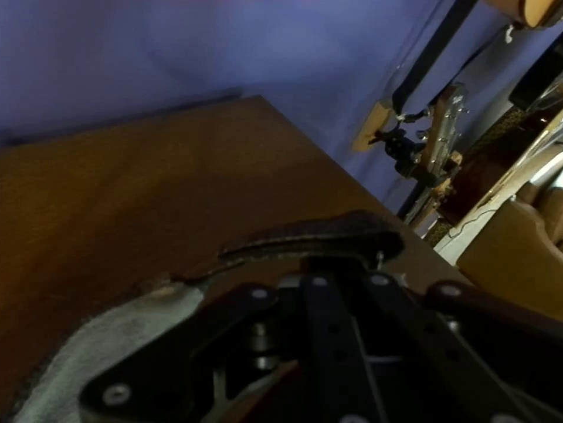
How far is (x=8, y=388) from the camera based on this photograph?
18.3 centimetres

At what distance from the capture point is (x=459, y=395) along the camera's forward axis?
3.05 inches

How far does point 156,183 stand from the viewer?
30.0 cm

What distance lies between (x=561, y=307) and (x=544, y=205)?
0.49 metres

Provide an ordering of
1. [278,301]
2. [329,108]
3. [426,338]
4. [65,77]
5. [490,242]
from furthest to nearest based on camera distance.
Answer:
[490,242] → [329,108] → [65,77] → [278,301] → [426,338]

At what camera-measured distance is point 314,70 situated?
1.636 feet

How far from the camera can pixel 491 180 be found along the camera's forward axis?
3.918 ft

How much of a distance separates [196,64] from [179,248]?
184mm

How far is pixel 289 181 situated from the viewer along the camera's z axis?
0.36 metres

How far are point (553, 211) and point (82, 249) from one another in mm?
2128

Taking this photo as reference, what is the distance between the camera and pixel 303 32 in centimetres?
43.6

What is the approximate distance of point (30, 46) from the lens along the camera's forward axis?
0.871 ft

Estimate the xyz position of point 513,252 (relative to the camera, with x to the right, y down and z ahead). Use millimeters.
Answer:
(1074, 190, 2092)

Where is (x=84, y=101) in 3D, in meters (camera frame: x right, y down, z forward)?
(-0.152, -0.085, 0.321)

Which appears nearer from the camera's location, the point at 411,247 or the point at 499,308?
the point at 499,308

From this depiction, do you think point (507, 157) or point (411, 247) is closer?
point (411, 247)

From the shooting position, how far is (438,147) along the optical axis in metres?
0.66

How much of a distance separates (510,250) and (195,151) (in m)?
2.10

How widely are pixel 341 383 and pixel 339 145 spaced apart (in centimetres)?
63.6

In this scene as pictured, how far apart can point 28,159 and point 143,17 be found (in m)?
0.13

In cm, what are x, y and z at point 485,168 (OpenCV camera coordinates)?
(53.9, -11.3, 119.1)

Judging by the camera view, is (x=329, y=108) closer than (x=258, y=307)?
No

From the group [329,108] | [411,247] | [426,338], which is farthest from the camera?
[329,108]
